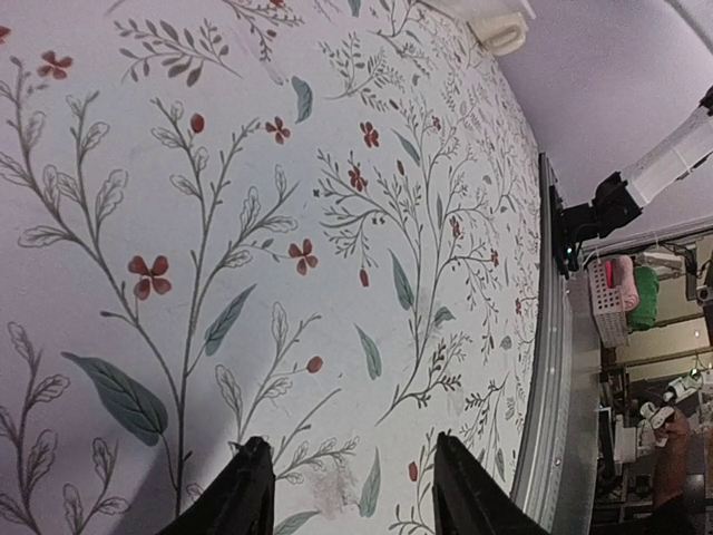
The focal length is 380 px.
Along the camera's viewing axis, point x=480, y=124 is 377 mm out.
The direct distance between point x=432, y=293 and point x=593, y=109 works out to 669 mm.
From where the picture was taken, point x=508, y=264 is about 335 mm away.
